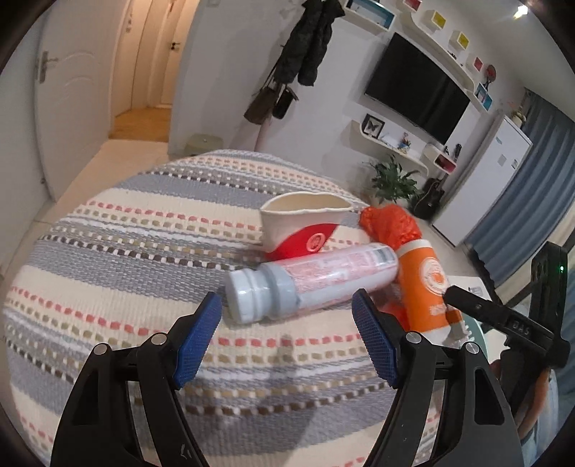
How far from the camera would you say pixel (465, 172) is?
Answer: 186.3 cm from the camera.
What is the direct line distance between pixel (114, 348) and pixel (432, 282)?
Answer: About 29.3 cm, straight-line.
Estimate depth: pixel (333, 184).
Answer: That's 38.2 cm.
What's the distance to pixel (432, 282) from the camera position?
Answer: 18.6 cm from the camera.
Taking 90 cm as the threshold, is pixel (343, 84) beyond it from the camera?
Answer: Yes.
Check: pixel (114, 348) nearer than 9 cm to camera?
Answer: No.
